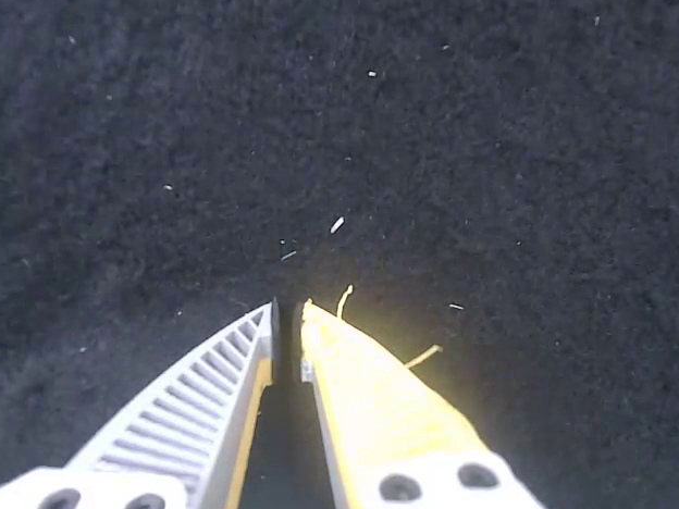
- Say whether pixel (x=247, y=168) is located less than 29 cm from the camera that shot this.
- yes
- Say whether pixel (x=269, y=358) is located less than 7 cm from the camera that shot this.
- no
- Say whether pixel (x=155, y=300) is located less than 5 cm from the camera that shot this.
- no
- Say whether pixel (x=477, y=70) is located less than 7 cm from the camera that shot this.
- no
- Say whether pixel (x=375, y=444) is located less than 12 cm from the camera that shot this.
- yes
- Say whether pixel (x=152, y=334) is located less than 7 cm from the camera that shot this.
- no
